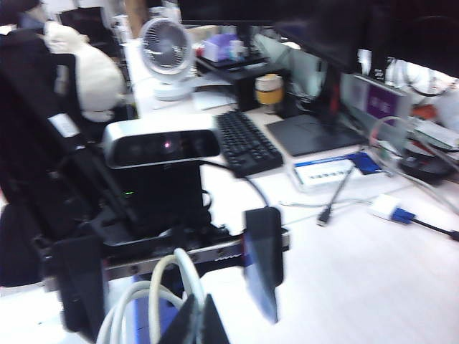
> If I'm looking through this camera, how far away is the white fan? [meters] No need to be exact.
~1.3 m
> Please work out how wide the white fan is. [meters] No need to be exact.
~0.2 m
